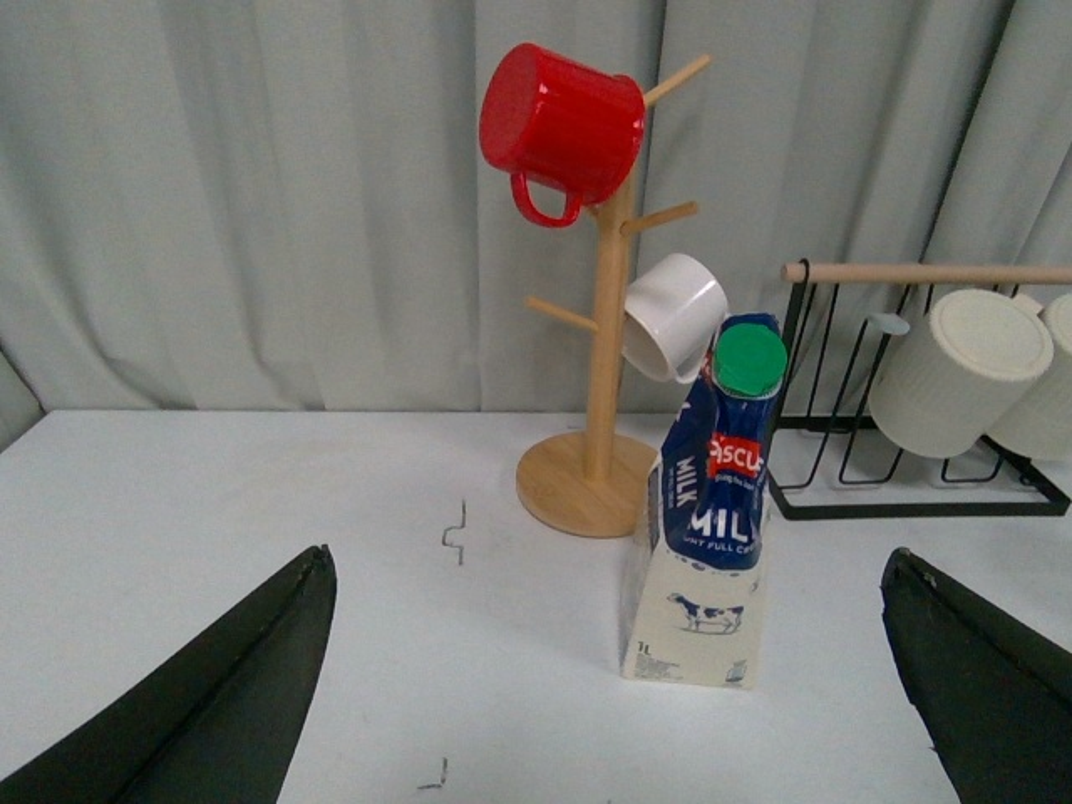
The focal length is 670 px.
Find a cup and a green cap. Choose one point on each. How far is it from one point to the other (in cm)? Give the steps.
Cup: pixel (560, 121), depth ≈ 33.6 cm
Green cap: pixel (749, 352), depth ≈ 27.6 cm
Gap across the image ≈ 14.4 cm
Depth gap = 33.6 - 27.6 = 6.0 cm
Straight-line distance = sqrt(gap across the image^2 + depth gap^2) = sqrt(14.4^2 + 6.0^2) = 15.6 cm
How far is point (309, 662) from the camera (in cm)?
9.1
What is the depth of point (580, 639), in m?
0.402
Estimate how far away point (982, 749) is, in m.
0.080
